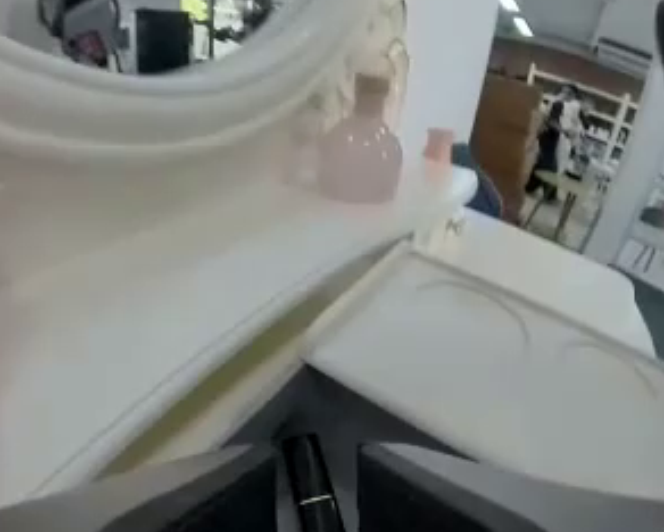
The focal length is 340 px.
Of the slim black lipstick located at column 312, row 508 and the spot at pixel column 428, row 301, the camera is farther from the spot at pixel column 428, row 301.
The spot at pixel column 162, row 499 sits 0.066 m from the camera.
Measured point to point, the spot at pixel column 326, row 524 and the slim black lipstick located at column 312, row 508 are 0.011 m apart.
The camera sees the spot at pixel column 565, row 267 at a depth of 0.461 m.
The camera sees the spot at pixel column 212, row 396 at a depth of 0.151 m.
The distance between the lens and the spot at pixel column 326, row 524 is 0.144 m.
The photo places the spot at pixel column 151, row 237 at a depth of 0.213 m.
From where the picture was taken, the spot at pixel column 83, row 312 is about 0.148 m away.
